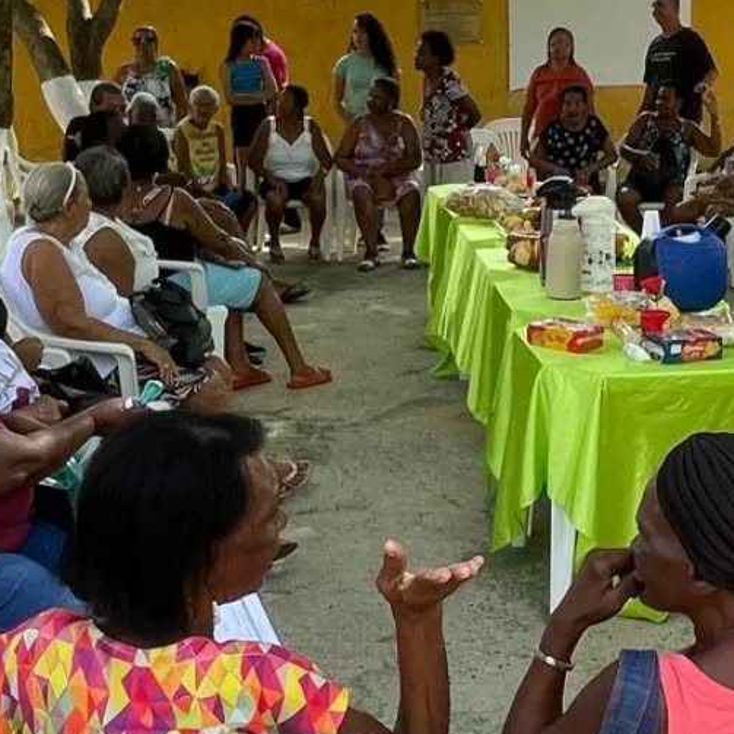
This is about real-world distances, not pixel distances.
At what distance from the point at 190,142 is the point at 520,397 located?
446 cm

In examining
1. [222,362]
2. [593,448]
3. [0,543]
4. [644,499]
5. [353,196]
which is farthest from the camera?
[353,196]

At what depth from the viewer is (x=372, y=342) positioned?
6.83 metres

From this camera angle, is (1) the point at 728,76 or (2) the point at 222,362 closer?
(2) the point at 222,362

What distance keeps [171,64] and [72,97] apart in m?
1.89

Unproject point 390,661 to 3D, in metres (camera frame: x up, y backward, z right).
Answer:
(-0.76, -3.62, 0.06)

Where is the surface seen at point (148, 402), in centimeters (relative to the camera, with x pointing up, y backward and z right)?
(-10, -404, -62)

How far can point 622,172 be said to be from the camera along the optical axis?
1080 cm

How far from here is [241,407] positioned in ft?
19.4

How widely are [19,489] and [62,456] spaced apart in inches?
4.1

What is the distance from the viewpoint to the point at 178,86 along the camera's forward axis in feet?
30.1

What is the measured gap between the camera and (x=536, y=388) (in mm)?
3870

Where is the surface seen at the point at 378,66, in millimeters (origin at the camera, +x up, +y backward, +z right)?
(1949, -9007, 79)

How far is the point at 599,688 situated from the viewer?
5.80 ft

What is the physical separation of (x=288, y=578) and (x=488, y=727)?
41.6 inches

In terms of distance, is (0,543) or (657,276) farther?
(657,276)

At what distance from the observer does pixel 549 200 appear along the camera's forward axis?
5068 millimetres

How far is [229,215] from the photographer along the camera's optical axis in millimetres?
6595

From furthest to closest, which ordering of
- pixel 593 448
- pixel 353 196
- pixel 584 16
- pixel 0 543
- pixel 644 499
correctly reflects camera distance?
pixel 584 16
pixel 353 196
pixel 593 448
pixel 0 543
pixel 644 499

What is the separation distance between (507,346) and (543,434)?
0.52 metres

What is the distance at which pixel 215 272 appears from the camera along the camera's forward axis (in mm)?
5817

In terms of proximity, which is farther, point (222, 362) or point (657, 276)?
point (222, 362)

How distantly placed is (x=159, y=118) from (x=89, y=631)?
666 centimetres
